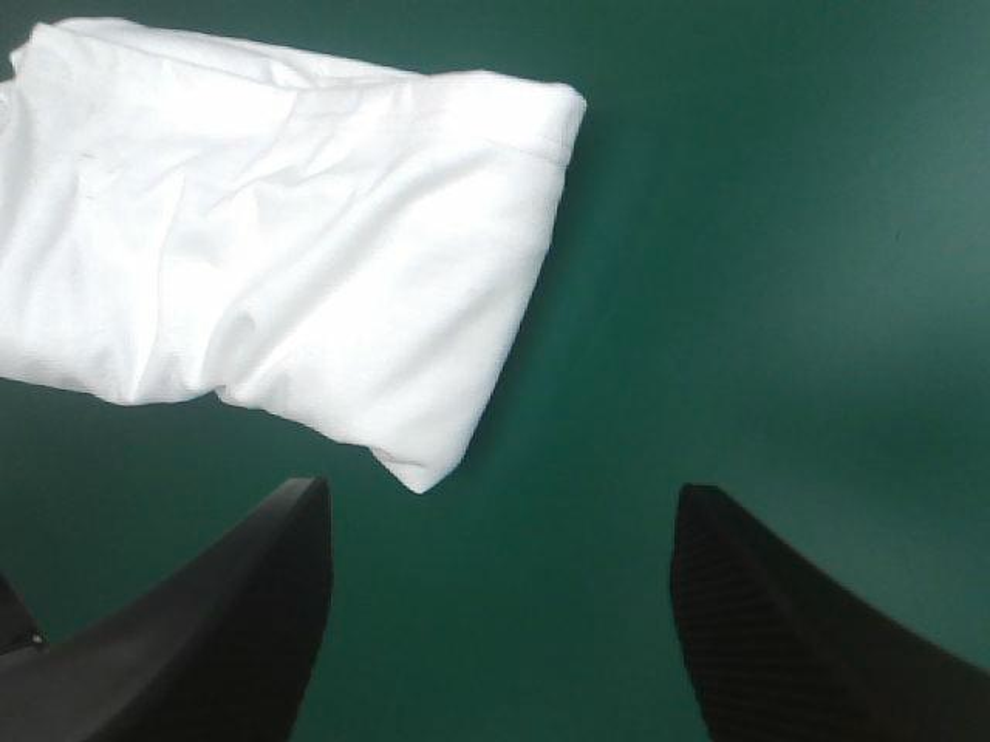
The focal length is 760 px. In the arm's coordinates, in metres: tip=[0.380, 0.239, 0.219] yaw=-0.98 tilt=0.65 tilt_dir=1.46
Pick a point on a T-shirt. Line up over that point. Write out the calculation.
T-shirt: at (280, 232)
Going straight down, the gripper lands at: (710, 458)
Offset right in the image ≈ -0.141 m
Offset up in the image ≈ 0.073 m
Image right, in the arm's axes = (cos(yaw), sin(yaw)) = (cos(-0.98), sin(-0.98)) = (0.557, -0.830)
Image up, in the arm's axes = (-sin(yaw), cos(yaw)) = (0.830, 0.557)
Move = offset right × image right + offset up × image up = -0.141 × (0.557, -0.830) + 0.073 × (0.830, 0.557) = (-0.018, 0.158) m
Goal = tip + move = (0.380, 0.239) + (-0.018, 0.158) = (0.362, 0.397) m
Length of the move = √((-0.018)² + 0.158²) = 0.159 m
Lined up before the move (within 0.02 m)? 0.159 ≥ 0.02, so no
